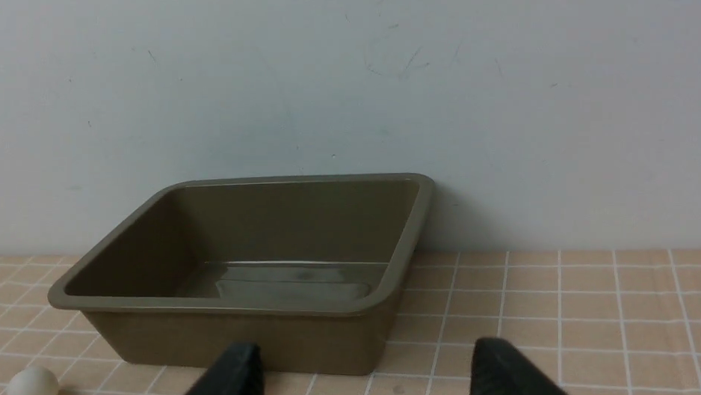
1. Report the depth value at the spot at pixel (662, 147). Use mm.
Roughly 605 millimeters.
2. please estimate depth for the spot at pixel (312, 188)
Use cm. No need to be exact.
69 centimeters, roughly.
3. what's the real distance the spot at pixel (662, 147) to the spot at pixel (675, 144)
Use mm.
About 10 millimeters, straight-line.
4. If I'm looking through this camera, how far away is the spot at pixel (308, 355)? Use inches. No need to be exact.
Looks like 21 inches.
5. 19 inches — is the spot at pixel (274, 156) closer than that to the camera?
Nope
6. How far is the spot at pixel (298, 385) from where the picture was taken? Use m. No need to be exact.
I'd estimate 0.55 meters.
